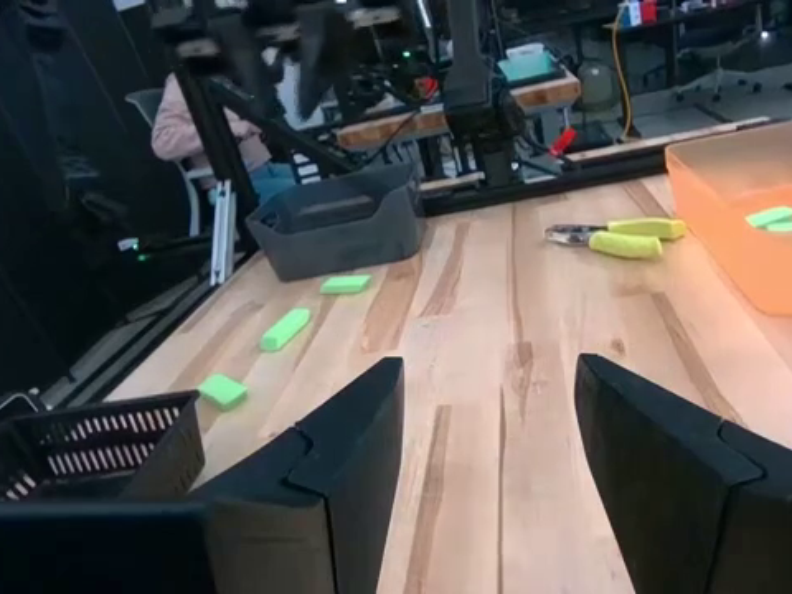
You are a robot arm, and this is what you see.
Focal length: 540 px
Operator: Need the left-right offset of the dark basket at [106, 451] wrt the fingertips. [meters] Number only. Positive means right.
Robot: -0.249
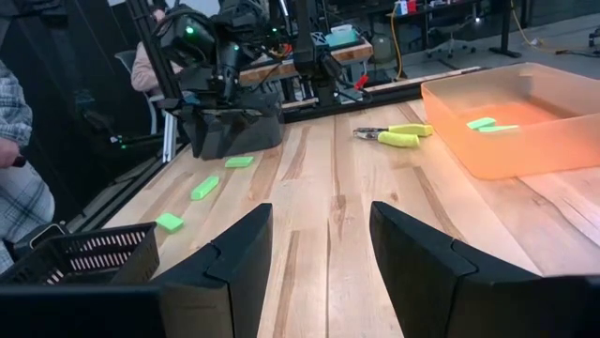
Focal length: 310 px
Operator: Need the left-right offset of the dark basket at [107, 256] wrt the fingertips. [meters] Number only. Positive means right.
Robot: -0.244
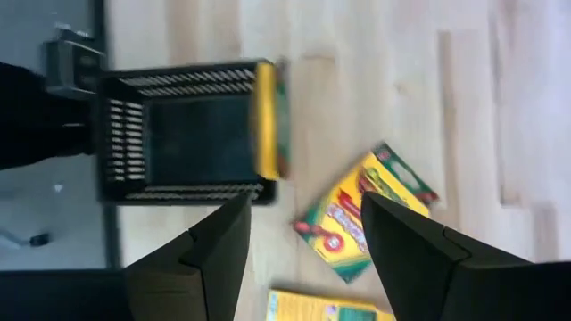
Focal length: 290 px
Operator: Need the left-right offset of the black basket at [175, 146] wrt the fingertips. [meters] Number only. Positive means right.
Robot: -0.121
